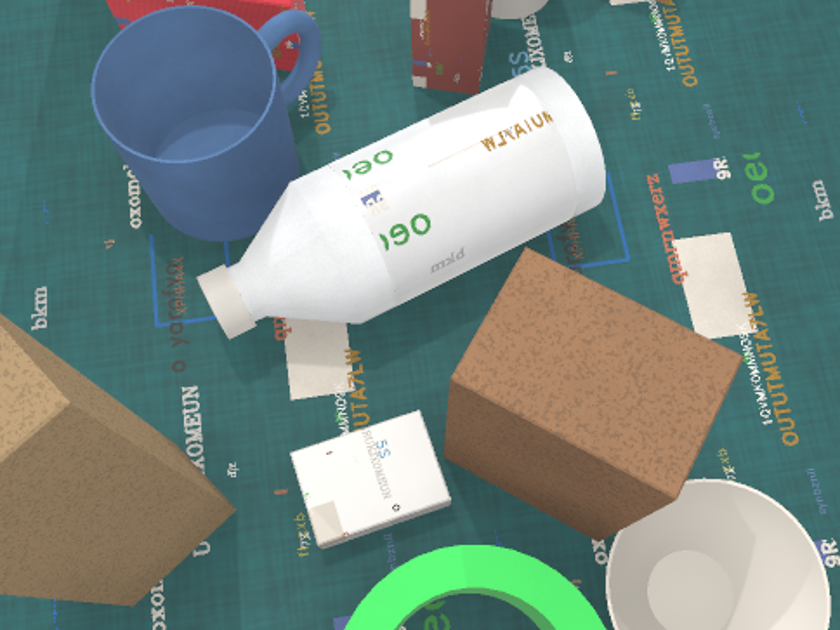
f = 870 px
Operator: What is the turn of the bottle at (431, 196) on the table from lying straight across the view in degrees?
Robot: 28 degrees
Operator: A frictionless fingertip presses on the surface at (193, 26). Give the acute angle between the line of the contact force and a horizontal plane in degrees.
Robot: 0 degrees
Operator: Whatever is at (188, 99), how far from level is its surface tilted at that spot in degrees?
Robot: 89 degrees
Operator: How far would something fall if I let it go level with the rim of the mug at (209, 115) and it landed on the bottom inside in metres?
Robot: 0.07 meters
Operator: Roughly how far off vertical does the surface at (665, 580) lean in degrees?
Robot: 90 degrees
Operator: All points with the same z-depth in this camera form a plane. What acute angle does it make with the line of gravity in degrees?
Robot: 69 degrees
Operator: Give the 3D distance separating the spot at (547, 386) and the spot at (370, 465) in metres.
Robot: 0.13 meters
